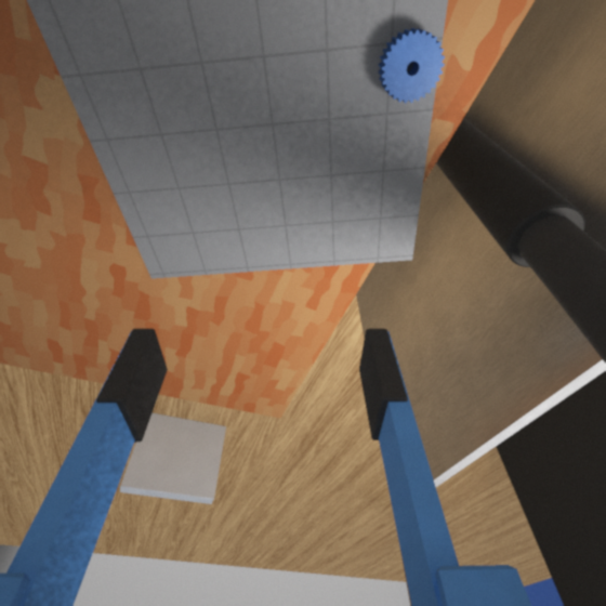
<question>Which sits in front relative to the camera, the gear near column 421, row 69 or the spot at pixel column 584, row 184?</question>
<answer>gear near column 421, row 69</answer>
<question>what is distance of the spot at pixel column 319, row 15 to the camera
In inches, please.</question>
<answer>12.6</answer>
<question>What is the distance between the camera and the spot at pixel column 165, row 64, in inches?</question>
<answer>13.6</answer>
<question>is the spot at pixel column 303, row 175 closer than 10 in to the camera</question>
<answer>No.</answer>
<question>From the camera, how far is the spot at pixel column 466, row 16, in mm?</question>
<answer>324</answer>
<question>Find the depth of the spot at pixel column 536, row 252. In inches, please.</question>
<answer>16.5</answer>
